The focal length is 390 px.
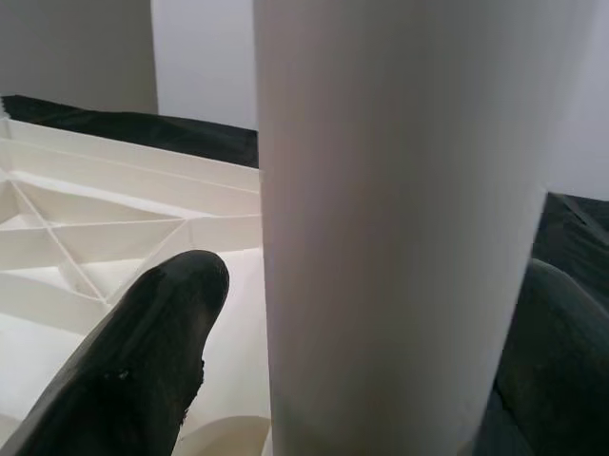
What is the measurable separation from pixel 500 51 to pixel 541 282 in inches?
1.98

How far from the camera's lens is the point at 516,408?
0.228ft

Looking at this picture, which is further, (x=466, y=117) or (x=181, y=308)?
(x=181, y=308)

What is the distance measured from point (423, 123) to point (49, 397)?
0.217 ft

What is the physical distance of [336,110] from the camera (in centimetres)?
4.1

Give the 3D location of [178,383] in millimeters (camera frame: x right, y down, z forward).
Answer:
(-22, 28, 68)

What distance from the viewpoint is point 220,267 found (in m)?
0.10

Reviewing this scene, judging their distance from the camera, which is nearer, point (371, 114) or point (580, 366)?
point (371, 114)

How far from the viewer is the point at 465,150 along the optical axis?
0.04 m

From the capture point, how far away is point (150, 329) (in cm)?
6.4

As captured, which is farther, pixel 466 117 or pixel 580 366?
pixel 580 366

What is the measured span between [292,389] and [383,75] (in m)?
0.05

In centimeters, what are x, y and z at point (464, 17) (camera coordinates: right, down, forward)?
(1.5, -2.0, 3.6)

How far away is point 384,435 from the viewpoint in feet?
0.20

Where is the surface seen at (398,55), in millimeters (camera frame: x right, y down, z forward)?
(9, -17, 38)

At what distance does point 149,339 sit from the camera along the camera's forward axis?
2.50 inches

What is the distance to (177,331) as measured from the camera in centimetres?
6.9

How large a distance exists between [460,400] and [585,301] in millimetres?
29

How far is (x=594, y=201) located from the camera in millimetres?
544

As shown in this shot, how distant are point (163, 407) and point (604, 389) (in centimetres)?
6.9
